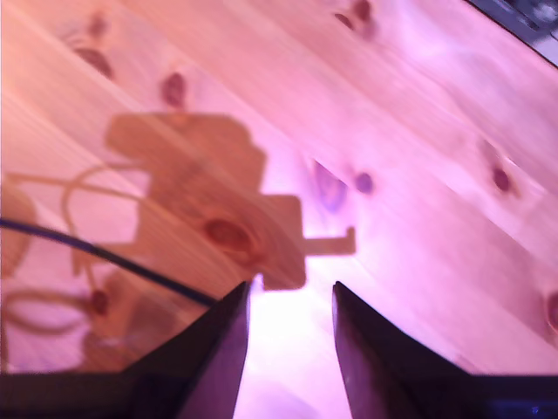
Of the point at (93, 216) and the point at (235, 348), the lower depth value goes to the point at (235, 348).
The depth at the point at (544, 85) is 31 cm.
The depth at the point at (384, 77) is 29 cm.
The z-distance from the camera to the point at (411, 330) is 29 cm.
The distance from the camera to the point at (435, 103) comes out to 30 cm.
